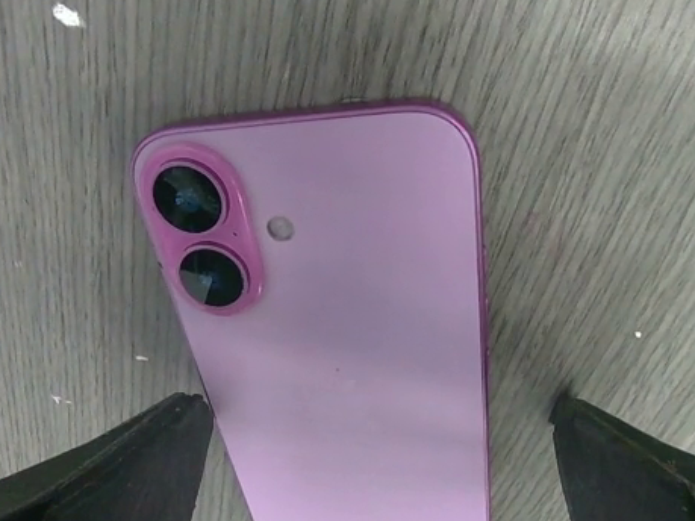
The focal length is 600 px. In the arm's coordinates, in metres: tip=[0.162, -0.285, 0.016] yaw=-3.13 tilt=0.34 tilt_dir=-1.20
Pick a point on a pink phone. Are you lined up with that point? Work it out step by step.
Pink phone: pixel (317, 233)
Spot straight below the gripper: (380, 407)
Gap right in the picture ≈ -0.012 m
Gap up in the picture ≈ 0.047 m
Picture right, in the arm's axes = (cos(yaw), sin(yaw)) = (cos(-3.13), sin(-3.13)) = (-1.000, -0.012)
Picture up, in the arm's axes = (-sin(yaw), cos(yaw)) = (0.012, -1.000)
Move = gap right × picture right + gap up × picture up = -0.012 × (-1.000, -0.012) + 0.047 × (0.012, -1.000) = (0.013, -0.047) m
Target = tip + move = (0.162, -0.285) + (0.013, -0.047) = (0.175, -0.332) m
Length of the move = √(0.013² + (-0.047)²) = 0.049 m
Lined up (within 0.02 m)? 0.049 ≥ 0.02, so no
